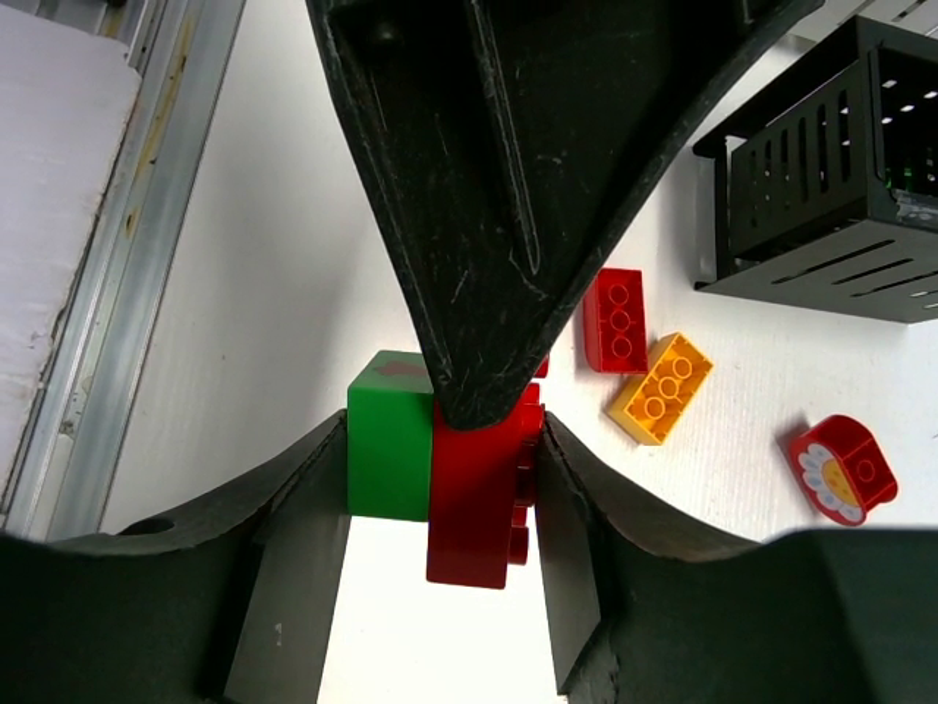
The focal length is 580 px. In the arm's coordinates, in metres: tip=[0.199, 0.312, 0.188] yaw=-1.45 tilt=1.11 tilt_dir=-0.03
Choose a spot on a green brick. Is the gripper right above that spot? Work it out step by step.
Green brick: at (389, 440)
Going straight down, the gripper lands at: (445, 424)
Error right in the picture ≈ -0.017 m
Error up in the picture ≈ -0.006 m
Picture right, in the arm's axes = (cos(yaw), sin(yaw)) = (cos(-1.45), sin(-1.45)) = (0.121, -0.993)
Picture up, in the arm's axes = (-sin(yaw), cos(yaw)) = (0.993, 0.121)
Move = error right × picture right + error up × picture up = -0.017 × (0.121, -0.993) + (-0.006) × (0.993, 0.121) = (-0.008, 0.016) m
New position = tip + move = (0.199, 0.312) + (-0.008, 0.016) = (0.191, 0.328) m
Length of the move = √((-0.008)² + 0.016²) = 0.018 m
Lined up (within 0.02 m)? 0.018 < 0.02, so yes
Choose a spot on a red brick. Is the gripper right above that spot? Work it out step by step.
Red brick: at (477, 506)
Going straight down, the gripper lands at: (445, 424)
Error right in the picture ≈ 0.003 m
Error up in the picture ≈ -0.020 m
Picture right, in the arm's axes = (cos(yaw), sin(yaw)) = (cos(-1.45), sin(-1.45)) = (0.121, -0.993)
Picture up, in the arm's axes = (-sin(yaw), cos(yaw)) = (0.993, 0.121)
Move = error right × picture right + error up × picture up = 0.003 × (0.121, -0.993) + (-0.020) × (0.993, 0.121) = (-0.019, -0.005) m
New position = tip + move = (0.199, 0.312) + (-0.019, -0.005) = (0.180, 0.307) m
Length of the move = √((-0.019)² + (-0.005)²) = 0.01965 m
Lined up (within 0.02 m)? 0.01965 < 0.02, so yes
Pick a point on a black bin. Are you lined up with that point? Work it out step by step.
Black bin: at (836, 191)
Going straight down, the gripper lands at: (445, 424)
Error right in the picture ≈ 0.214 m
Error up in the picture ≈ 0.128 m
Picture right, in the arm's axes = (cos(yaw), sin(yaw)) = (cos(-1.45), sin(-1.45)) = (0.121, -0.993)
Picture up, in the arm's axes = (-sin(yaw), cos(yaw)) = (0.993, 0.121)
Move = error right × picture right + error up × picture up = 0.214 × (0.121, -0.993) + 0.128 × (0.993, 0.121) = (0.153, -0.197) m
New position = tip + move = (0.199, 0.312) + (0.153, -0.197) = (0.352, 0.115) m
Length of the move = √(0.153² + (-0.197)²) = 0.249 m
Lined up (within 0.02 m)? 0.249 ≥ 0.02, so no
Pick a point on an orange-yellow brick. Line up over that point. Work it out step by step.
Orange-yellow brick: at (660, 387)
Going straight down, the gripper lands at: (445, 424)
Error right in the picture ≈ 0.167 m
Error up in the picture ≈ 0.039 m
Picture right, in the arm's axes = (cos(yaw), sin(yaw)) = (cos(-1.45), sin(-1.45)) = (0.121, -0.993)
Picture up, in the arm's axes = (-sin(yaw), cos(yaw)) = (0.993, 0.121)
Move = error right × picture right + error up × picture up = 0.167 × (0.121, -0.993) + 0.039 × (0.993, 0.121) = (0.059, -0.161) m
New position = tip + move = (0.199, 0.312) + (0.059, -0.161) = (0.258, 0.151) m
Length of the move = √(0.059² + (-0.161)²) = 0.171 m
Lined up before moving (within 0.02 m)? 0.171 ≥ 0.02, so no
